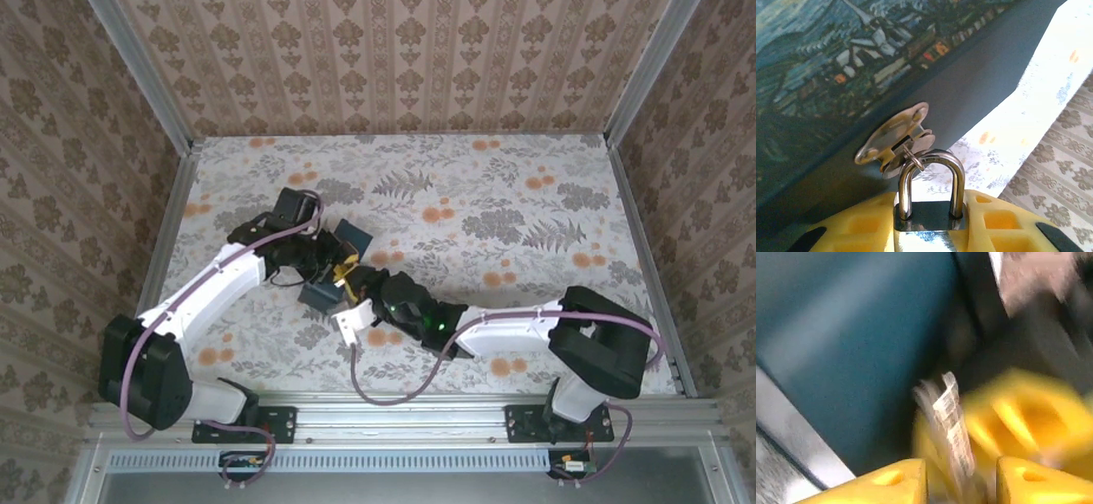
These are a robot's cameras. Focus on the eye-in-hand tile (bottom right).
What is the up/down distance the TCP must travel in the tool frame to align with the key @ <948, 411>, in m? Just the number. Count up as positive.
0.015
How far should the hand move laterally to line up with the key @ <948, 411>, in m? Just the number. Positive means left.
0.003
